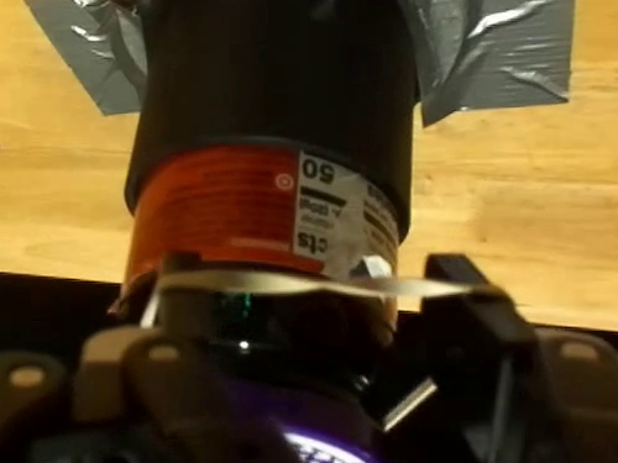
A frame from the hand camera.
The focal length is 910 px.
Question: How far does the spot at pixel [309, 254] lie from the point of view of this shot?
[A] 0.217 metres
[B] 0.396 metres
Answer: A

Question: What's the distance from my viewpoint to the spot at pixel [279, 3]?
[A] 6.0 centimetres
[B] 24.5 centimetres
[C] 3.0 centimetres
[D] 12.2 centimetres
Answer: B

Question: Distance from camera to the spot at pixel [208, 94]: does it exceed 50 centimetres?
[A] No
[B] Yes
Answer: A

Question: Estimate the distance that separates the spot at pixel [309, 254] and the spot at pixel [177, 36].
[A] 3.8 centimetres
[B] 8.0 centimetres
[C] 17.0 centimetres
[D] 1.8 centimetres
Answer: B

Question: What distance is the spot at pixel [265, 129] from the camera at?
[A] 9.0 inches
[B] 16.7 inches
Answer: A

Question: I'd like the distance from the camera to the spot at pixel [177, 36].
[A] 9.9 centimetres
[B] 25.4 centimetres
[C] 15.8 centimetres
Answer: B

